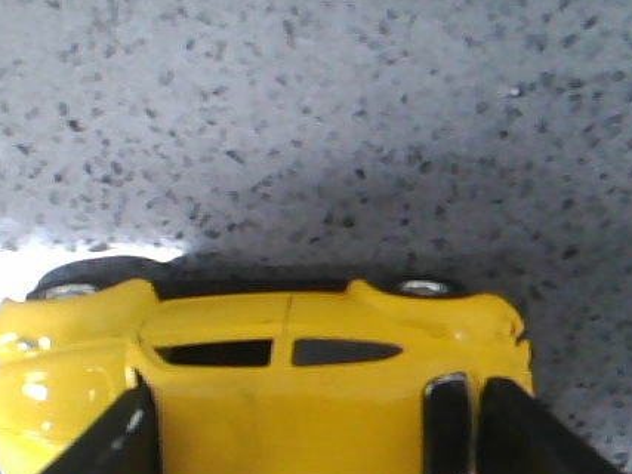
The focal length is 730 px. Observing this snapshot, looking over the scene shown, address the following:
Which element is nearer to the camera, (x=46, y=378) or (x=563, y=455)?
(x=563, y=455)

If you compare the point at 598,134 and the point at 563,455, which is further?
the point at 598,134

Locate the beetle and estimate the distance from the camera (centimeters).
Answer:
(277, 437), 11.6 centimeters

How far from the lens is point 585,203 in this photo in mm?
147

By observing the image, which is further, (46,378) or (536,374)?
(536,374)

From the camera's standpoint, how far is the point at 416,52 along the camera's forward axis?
0.14m

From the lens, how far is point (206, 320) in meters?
0.13

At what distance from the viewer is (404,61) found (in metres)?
0.14

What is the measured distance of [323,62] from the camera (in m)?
0.14

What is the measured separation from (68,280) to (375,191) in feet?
0.22

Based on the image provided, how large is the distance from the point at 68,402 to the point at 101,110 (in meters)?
0.06

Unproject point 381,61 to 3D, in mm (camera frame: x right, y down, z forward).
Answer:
(13, -34, 143)

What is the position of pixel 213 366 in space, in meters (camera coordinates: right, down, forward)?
(-0.017, 0.022, 0.122)

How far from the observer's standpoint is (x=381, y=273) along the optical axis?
150mm

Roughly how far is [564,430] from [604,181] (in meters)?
0.07

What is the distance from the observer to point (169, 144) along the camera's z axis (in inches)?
5.76

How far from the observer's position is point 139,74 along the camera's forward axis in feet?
0.47

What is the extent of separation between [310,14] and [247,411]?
0.249 ft
